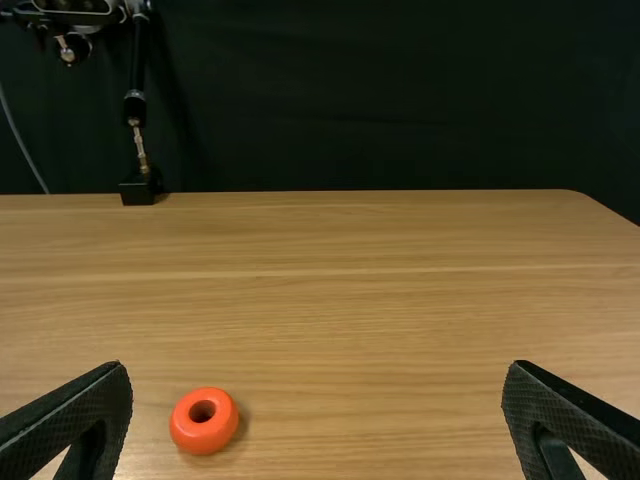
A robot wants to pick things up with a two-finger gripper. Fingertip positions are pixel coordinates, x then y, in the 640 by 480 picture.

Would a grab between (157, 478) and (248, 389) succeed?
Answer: Yes

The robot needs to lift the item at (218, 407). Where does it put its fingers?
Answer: [[155, 445], [253, 411]]

